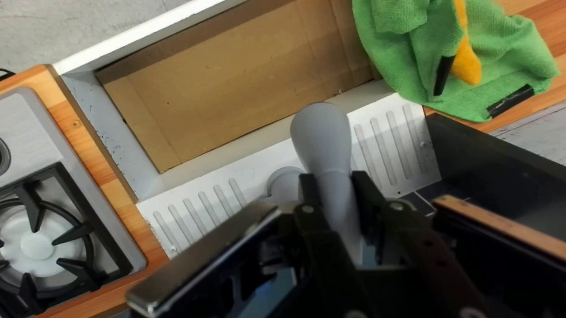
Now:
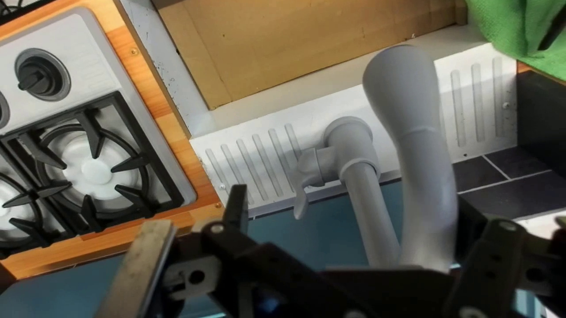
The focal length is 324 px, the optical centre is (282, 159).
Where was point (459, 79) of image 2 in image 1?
[378, 125]
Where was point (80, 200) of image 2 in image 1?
[18, 280]
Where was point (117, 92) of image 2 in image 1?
[59, 163]
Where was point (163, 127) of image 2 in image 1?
[108, 193]
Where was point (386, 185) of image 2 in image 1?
hidden
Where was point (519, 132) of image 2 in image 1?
[440, 167]
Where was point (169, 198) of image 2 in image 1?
[116, 267]
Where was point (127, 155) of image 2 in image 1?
[70, 225]
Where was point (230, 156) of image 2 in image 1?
[178, 216]
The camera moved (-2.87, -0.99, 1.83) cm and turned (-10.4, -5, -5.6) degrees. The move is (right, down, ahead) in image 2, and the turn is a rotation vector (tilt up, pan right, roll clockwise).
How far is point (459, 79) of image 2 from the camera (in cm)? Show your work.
In image 1: (378, 125)
Lens distortion: small
Without the rotation = (378, 125) rotated by (10.4, 5, 5.6) degrees = (420, 73)
Disparity in x = 420 - 459 = -39 px
Pixels from centre = 420 - 282 = 138 px
Depth = (focal length * move right - pixels from centre * move ahead) / disparity = (324 * (-2.87) - 138 * 1.83) / (-39) = (-929.88 - 252.54) / (-39) = -1182.42 / (-39) = 30.3 cm
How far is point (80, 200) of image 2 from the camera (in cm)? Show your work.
In image 1: (18, 280)
Lens distortion: small
Without the rotation = (18, 280) rotated by (10.4, 5, 5.6) degrees = (65, 189)
Disparity in x = 65 - 80 = -15 px
Pixels from centre = 65 - 282 = -217 px
Depth = (focal length * move right - pixels from centre * move ahead) / disparity = (324 * (-2.87) - (-217) * 1.83) / (-15) = (-929.88 - (-397.11)) / (-15) = -532.77 / (-15) = 35.5 cm
